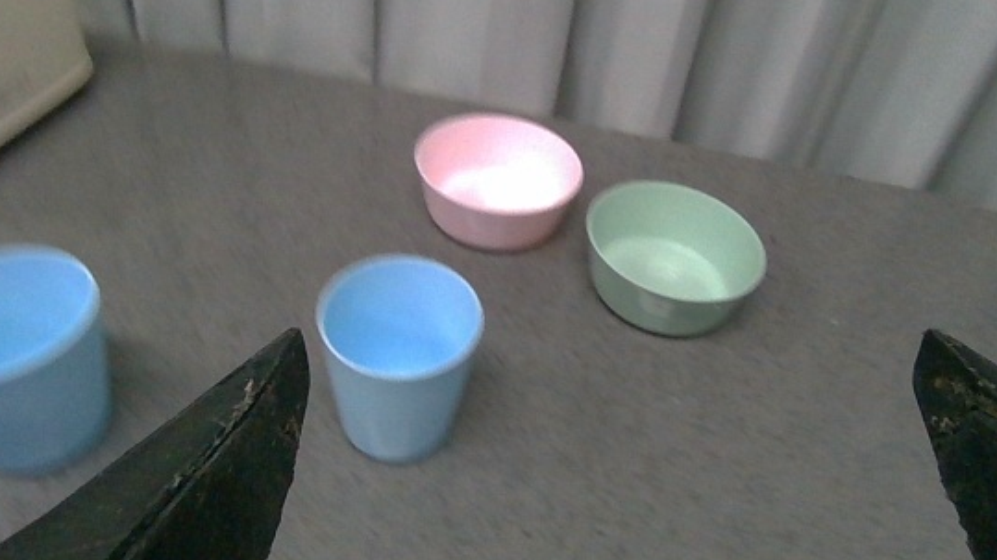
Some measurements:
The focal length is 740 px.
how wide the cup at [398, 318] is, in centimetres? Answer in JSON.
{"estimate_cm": 6.4}
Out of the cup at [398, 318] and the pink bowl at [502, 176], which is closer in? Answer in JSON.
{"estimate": "cup"}
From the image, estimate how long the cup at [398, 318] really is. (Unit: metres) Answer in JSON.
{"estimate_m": 0.104}
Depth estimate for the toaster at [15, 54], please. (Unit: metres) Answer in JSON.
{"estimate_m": 0.517}
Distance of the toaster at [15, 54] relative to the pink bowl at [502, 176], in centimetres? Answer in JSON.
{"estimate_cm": 35.9}
